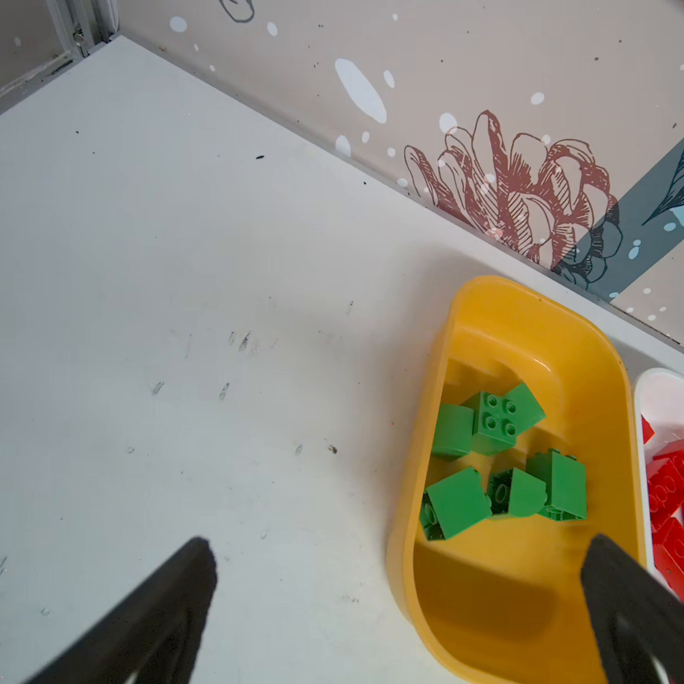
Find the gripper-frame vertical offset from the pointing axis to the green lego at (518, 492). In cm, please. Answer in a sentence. The up/down move of the end effector in its own frame that lines it up with the green lego at (518, 492) is 12.7 cm down.
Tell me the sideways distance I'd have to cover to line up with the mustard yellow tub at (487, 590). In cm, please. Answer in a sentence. The lateral move that lines the hand up with the mustard yellow tub is 6.5 cm right.
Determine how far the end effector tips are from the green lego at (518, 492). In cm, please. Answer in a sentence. The green lego at (518, 492) sits 20.4 cm from the gripper's fingertips.
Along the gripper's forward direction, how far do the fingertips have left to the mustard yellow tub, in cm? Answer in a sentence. The axial distance from the jaws to the mustard yellow tub is 10.2 cm.
